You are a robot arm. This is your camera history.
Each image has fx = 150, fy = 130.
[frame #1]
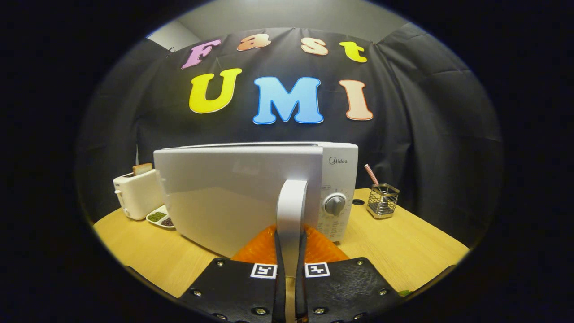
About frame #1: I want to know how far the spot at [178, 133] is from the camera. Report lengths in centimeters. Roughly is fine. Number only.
60
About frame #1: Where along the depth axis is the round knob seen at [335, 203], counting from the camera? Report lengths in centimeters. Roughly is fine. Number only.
23
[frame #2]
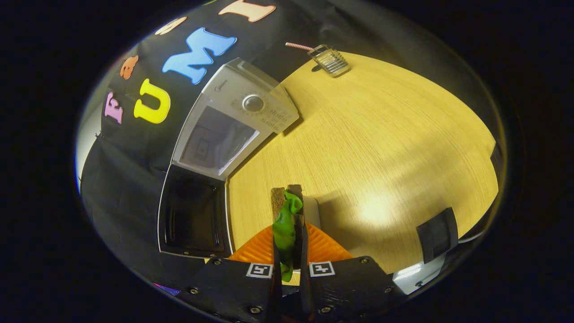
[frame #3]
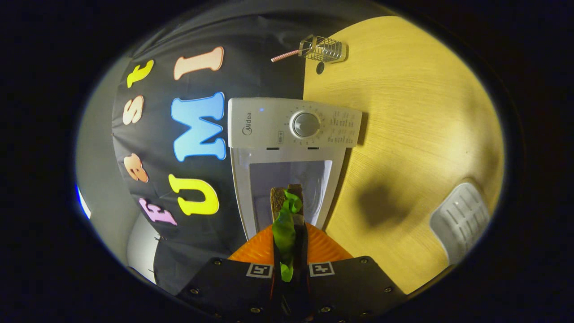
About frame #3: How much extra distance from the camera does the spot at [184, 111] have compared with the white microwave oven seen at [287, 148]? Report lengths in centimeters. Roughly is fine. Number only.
27
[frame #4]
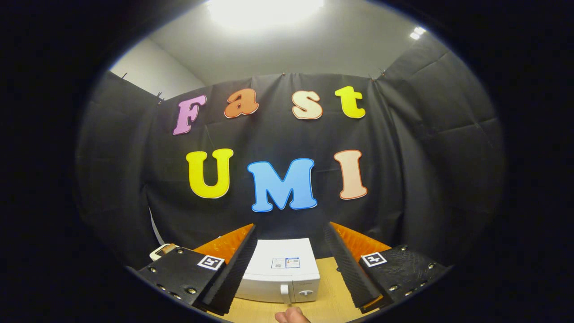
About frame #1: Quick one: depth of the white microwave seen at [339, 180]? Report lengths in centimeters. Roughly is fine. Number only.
23
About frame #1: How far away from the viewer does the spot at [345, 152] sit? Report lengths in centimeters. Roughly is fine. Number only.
22
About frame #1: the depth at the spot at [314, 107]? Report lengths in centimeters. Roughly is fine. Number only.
65
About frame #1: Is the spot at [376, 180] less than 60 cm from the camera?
Yes
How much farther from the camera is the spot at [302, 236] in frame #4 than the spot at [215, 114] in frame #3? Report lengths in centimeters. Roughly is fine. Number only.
14
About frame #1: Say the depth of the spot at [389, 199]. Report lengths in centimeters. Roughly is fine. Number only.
39
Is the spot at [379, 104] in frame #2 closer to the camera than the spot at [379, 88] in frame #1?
Yes
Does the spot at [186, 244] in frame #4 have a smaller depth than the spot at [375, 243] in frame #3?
No
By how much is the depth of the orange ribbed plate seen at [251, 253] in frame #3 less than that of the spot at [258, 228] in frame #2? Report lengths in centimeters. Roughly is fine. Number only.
23
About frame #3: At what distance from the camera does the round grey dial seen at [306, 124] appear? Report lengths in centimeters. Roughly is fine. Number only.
21
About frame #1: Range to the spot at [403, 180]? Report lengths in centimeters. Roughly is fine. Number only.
63
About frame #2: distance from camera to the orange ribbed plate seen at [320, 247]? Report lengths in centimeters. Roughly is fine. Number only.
9
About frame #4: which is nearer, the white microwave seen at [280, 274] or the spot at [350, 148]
white microwave seen at [280, 274]
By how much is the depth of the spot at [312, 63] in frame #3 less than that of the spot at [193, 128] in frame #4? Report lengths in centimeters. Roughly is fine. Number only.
29
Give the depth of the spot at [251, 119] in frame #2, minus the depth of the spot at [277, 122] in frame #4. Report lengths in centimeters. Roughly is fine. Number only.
-44
